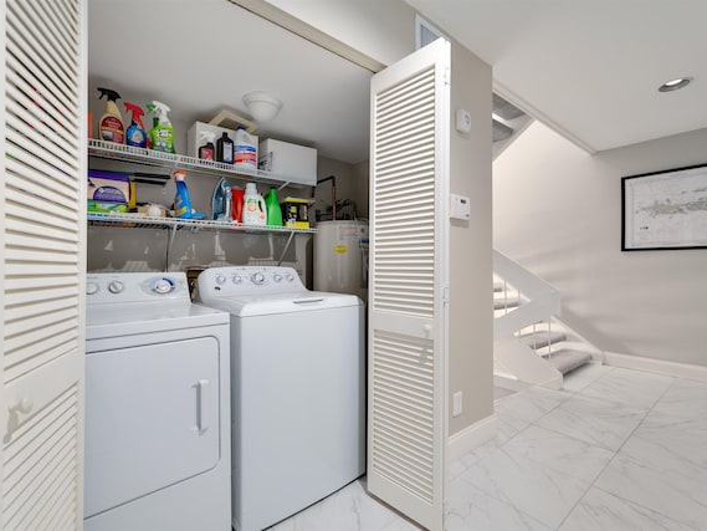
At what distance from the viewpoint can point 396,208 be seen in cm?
155

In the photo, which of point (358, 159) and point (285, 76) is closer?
point (285, 76)

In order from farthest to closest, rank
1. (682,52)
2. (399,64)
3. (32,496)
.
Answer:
(682,52) > (399,64) > (32,496)

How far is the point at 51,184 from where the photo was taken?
0.81 metres

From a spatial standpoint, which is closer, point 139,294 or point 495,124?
point 139,294

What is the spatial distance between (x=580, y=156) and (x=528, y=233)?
0.98 metres

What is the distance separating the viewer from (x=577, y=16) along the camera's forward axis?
5.90 ft

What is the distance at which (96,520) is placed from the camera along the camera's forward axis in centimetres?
106

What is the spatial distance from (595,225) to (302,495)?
13.0 feet

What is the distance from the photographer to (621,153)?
3.75m

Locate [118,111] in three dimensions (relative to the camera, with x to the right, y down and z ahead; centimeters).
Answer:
(-117, -77, 171)

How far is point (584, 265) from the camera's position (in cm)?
398

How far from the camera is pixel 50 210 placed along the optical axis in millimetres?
801

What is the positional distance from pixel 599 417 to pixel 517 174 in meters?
2.91

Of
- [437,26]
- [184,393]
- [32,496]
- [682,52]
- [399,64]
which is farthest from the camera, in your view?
[682,52]

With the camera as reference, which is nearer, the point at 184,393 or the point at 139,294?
the point at 184,393

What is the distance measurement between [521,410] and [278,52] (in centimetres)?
277

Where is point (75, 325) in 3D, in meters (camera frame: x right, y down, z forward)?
(-0.75, 0.16, 0.92)

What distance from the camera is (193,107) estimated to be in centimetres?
198

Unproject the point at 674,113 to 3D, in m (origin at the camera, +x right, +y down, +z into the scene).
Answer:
(2.67, -1.27, 3.03)

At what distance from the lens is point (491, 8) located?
1.70m

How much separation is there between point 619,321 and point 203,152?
13.9 feet

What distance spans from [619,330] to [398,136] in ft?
11.9
